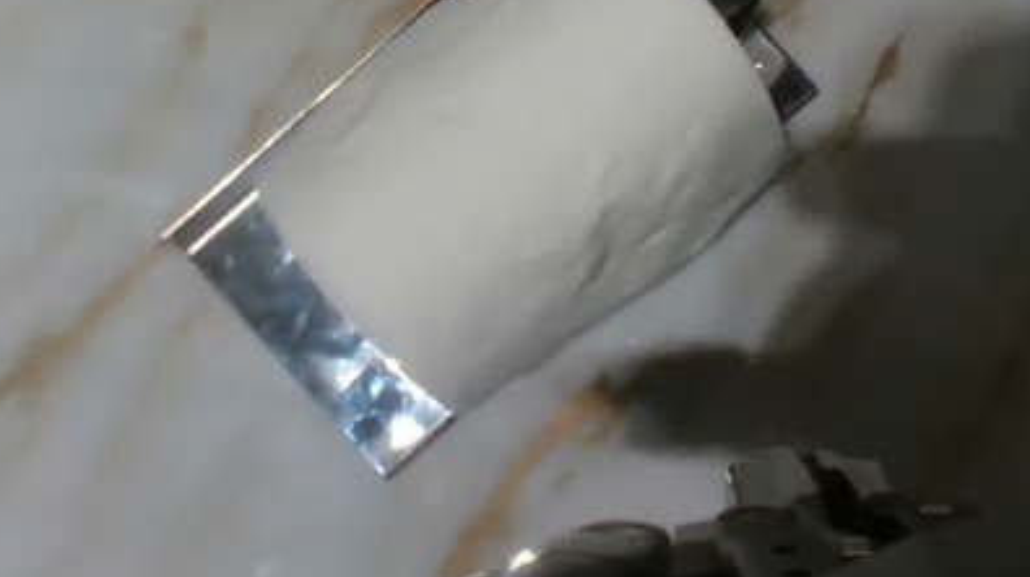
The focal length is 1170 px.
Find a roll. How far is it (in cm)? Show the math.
Pixel: (544, 146)
Opposite edges: (336, 309), (715, 13)
Span in pixels = √((715 − 336)² + (309 − 13)²) = 481 px
Physical span ≈ 10.8 cm
Distance from the camera = focal length × physical span / span in pixels = 1170 × 10.8 / 481 = 26.3 cm
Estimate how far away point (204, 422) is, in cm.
37.1
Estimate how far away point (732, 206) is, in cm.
28.6
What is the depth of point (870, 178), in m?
0.374
